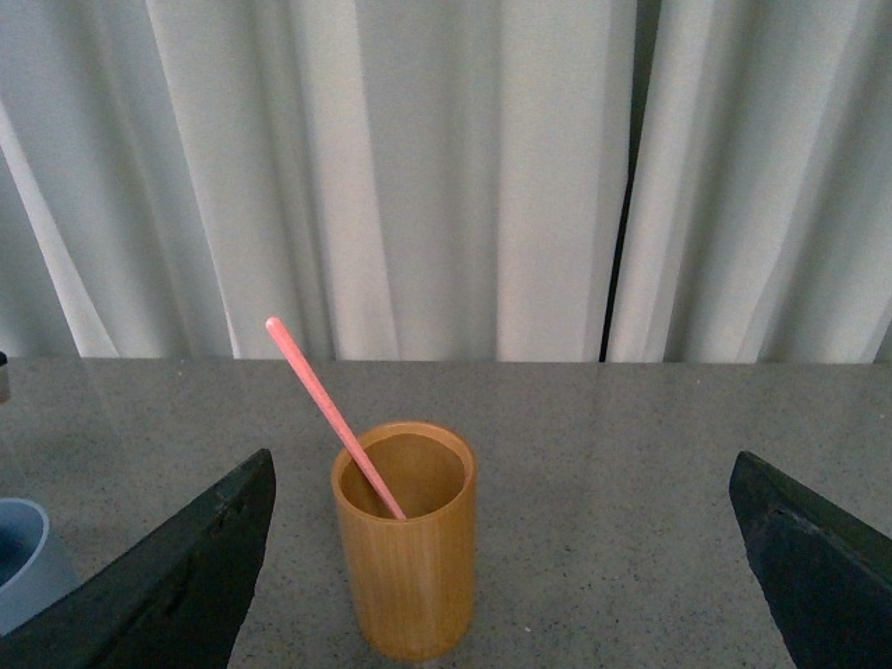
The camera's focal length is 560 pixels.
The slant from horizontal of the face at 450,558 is 90°.
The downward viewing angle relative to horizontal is 29°.
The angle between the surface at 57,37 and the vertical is 2°.
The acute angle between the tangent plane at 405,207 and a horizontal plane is 87°.
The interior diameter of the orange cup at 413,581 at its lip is 73mm.
